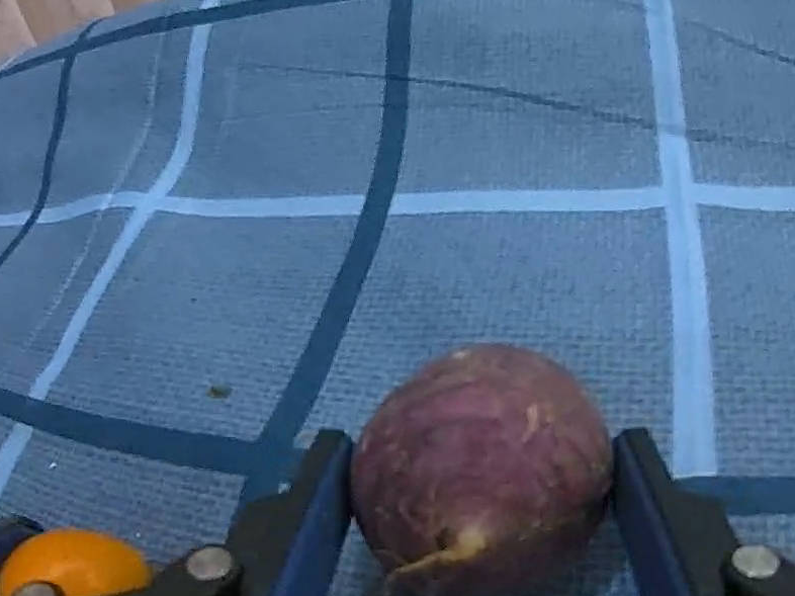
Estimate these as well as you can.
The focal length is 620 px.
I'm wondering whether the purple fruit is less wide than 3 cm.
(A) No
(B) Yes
(A) No

